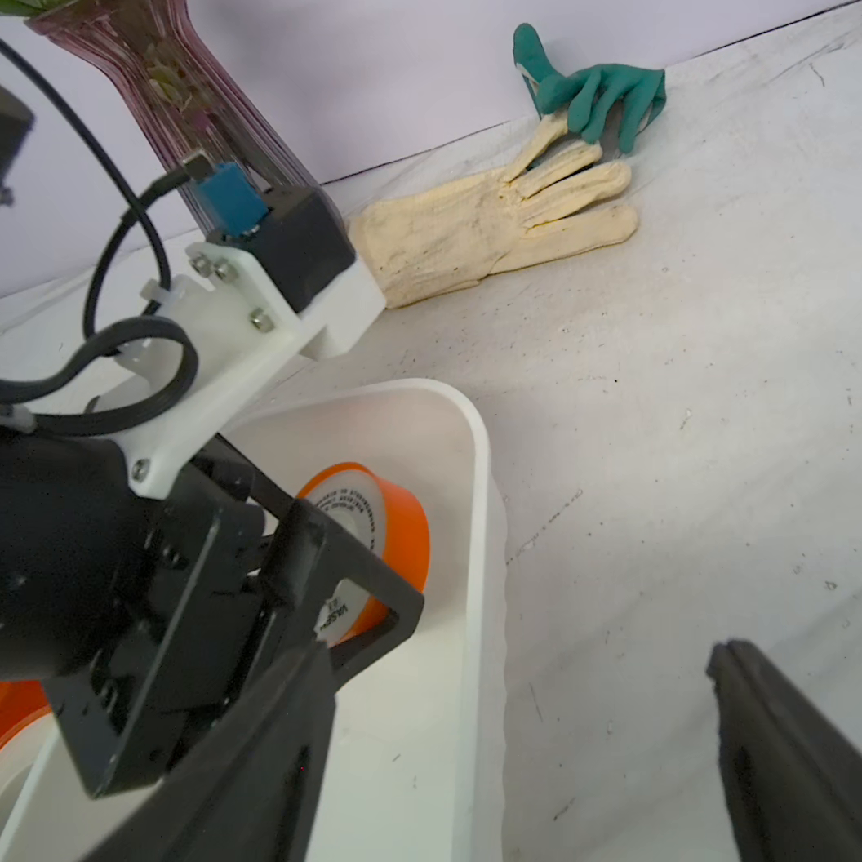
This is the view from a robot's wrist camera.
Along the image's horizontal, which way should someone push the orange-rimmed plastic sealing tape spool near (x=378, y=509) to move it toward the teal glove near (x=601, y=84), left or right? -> right
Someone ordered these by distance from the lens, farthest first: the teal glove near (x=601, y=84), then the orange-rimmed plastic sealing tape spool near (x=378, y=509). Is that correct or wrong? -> correct
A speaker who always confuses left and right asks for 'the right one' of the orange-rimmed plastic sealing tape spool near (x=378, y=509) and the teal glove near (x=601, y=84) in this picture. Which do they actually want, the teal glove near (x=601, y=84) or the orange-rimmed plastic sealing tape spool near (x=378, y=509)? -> the orange-rimmed plastic sealing tape spool
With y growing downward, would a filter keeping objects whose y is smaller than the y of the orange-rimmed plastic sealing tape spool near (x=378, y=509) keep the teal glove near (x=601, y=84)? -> yes
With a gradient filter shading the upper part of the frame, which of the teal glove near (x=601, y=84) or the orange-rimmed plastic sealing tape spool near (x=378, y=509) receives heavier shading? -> the teal glove
